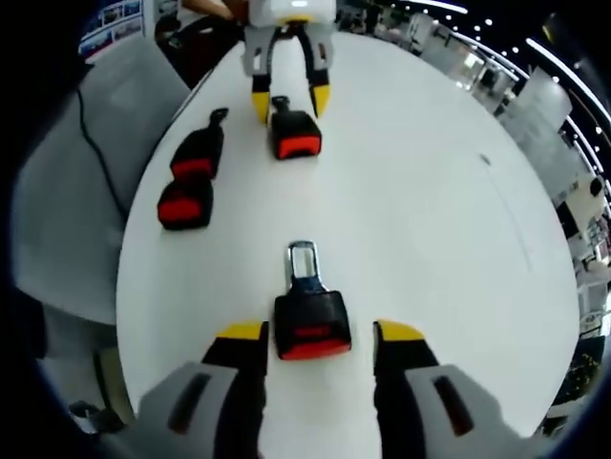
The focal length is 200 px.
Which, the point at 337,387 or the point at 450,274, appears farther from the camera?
the point at 450,274

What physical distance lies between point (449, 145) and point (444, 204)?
167mm

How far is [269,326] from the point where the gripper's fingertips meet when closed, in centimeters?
3.9

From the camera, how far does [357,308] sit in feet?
0.498

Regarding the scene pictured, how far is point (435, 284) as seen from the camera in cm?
16.6

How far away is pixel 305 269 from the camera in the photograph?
6.29 inches

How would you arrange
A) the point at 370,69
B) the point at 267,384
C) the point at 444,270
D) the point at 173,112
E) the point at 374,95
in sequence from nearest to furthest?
the point at 267,384 < the point at 444,270 < the point at 173,112 < the point at 374,95 < the point at 370,69

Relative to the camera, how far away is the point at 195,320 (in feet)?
0.434

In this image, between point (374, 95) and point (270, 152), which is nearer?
point (270, 152)

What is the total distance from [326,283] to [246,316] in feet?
0.223

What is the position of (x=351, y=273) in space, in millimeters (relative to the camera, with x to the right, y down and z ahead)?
(33, 33, 164)

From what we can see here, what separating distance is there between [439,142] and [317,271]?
0.322 meters

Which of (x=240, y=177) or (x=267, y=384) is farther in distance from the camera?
(x=240, y=177)

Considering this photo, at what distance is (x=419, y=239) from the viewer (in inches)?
7.32

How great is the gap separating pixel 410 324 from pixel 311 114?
0.291 metres

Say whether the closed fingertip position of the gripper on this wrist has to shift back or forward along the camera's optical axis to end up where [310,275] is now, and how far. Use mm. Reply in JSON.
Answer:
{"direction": "forward", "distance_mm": 32}

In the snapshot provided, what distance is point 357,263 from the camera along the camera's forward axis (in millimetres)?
168

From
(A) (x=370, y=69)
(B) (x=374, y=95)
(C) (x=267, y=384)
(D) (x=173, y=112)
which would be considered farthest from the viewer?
(A) (x=370, y=69)

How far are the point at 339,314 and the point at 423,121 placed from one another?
0.383 metres

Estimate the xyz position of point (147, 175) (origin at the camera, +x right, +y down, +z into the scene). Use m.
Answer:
(-0.210, -0.075, 0.187)

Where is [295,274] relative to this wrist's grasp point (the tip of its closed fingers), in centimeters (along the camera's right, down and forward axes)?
(-1.6, -3.0, 2.8)

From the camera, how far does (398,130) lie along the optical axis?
271 mm

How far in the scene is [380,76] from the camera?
0.402m

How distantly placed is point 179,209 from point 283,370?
15.3 cm

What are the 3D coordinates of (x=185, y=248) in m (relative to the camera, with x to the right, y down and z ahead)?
(-0.114, 0.013, 0.157)

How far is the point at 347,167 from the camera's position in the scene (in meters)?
0.216

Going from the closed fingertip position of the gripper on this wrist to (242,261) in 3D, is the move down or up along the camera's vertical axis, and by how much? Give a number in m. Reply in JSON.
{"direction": "up", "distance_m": 0.039}
